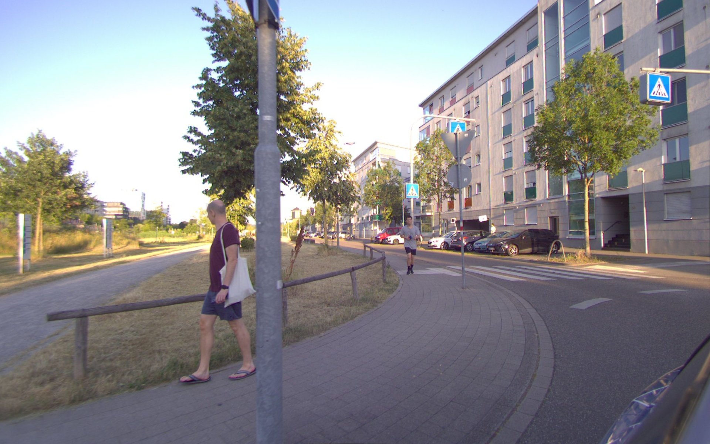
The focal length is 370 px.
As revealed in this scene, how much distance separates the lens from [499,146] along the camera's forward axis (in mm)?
33407

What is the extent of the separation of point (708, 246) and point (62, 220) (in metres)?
45.0

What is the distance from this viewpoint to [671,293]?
26.1 ft

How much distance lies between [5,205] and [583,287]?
34.7m

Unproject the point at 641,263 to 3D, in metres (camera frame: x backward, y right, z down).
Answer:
(-14.34, 11.39, 1.74)

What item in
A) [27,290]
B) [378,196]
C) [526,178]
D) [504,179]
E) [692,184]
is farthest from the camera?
[378,196]

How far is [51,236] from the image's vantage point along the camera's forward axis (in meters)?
30.0

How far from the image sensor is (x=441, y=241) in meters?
28.3

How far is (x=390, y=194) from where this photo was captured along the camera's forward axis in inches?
1805

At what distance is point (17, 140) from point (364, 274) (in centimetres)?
2008

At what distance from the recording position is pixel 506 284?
9179 millimetres

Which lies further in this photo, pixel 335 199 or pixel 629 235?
pixel 629 235

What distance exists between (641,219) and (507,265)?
1253 cm

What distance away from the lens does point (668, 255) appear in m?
17.2

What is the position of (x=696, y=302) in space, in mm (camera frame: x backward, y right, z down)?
(-6981, 6587, 1547)

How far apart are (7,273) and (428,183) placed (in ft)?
85.1

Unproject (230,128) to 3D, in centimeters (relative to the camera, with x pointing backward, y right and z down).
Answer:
(-748, -245, -174)

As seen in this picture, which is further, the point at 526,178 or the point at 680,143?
the point at 526,178

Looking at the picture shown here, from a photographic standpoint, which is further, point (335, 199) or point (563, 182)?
point (563, 182)

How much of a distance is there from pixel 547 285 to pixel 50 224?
105 ft

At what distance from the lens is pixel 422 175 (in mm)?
32834

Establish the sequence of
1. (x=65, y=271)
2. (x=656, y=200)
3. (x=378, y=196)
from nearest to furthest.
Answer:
(x=65, y=271), (x=656, y=200), (x=378, y=196)

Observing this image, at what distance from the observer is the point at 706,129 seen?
1772cm
